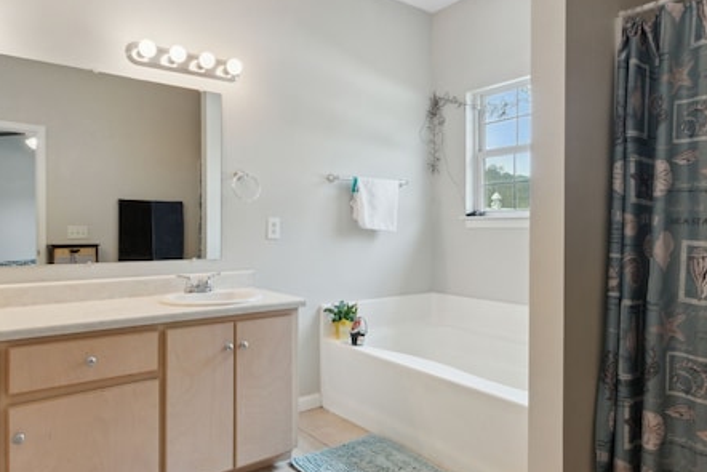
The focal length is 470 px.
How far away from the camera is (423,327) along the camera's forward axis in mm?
3378

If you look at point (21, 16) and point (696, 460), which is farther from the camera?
point (21, 16)

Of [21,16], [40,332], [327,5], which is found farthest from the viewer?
[327,5]

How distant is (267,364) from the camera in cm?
213

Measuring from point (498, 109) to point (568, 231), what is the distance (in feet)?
6.08

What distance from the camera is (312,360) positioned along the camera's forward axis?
9.73 ft

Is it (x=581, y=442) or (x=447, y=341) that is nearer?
(x=581, y=442)

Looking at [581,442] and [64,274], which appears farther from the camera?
[64,274]

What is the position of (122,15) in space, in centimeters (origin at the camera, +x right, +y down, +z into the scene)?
(-112, -107, 221)

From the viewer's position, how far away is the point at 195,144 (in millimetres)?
2432

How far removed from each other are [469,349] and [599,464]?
4.79 ft

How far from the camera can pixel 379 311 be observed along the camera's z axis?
3.23 meters

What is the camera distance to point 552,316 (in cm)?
164

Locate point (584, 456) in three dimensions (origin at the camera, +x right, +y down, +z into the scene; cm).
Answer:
(80, 77, 172)

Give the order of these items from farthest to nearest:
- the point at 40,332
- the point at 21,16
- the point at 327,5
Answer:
the point at 327,5 → the point at 21,16 → the point at 40,332

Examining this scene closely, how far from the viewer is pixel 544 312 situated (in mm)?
1658

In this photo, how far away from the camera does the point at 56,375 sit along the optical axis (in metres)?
1.59

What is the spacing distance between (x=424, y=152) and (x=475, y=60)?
70 centimetres

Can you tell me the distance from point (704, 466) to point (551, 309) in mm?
667

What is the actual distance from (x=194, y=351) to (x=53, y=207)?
92 cm

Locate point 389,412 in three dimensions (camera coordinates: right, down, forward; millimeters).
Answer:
(182, 924, 2523)

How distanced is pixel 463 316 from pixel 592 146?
186 centimetres

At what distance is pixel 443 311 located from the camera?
347 centimetres
